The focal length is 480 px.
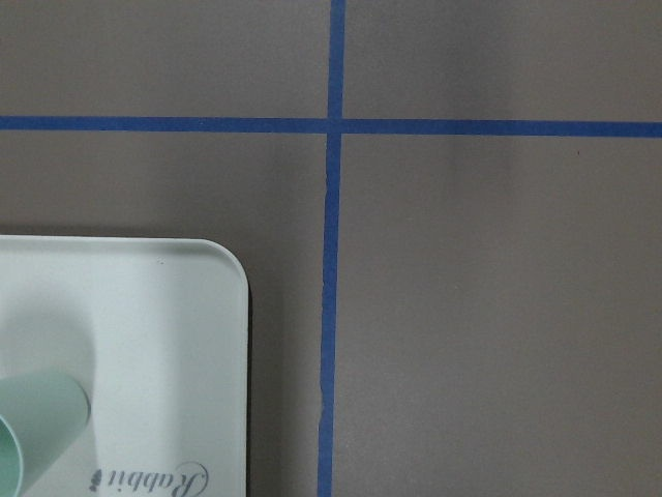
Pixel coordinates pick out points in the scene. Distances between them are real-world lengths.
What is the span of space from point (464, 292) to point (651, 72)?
0.188 m

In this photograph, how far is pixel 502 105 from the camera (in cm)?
31.8

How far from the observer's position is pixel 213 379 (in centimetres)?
33.7

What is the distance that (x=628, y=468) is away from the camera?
0.325 m

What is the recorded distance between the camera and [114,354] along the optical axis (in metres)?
0.341

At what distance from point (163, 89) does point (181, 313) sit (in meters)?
0.156

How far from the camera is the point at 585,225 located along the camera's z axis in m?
0.319

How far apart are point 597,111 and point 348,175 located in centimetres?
17.0

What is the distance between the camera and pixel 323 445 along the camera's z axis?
33.7 centimetres

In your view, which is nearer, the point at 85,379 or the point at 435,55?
the point at 435,55

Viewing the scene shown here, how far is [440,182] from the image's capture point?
323 mm

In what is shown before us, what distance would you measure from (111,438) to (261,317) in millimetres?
141

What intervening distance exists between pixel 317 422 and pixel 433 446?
8.3 centimetres

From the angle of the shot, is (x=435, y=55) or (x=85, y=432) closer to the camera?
(x=435, y=55)

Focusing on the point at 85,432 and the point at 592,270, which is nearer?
the point at 592,270

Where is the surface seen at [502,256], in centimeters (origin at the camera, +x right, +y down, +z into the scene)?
(11.6, 0.6, 32.3)

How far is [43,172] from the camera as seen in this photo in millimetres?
339

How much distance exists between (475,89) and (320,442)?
10.43 inches

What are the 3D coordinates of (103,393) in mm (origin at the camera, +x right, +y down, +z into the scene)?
(-164, 106, 343)

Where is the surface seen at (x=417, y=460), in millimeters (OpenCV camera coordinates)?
(60, 149, 334)

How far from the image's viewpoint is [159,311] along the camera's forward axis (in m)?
0.337
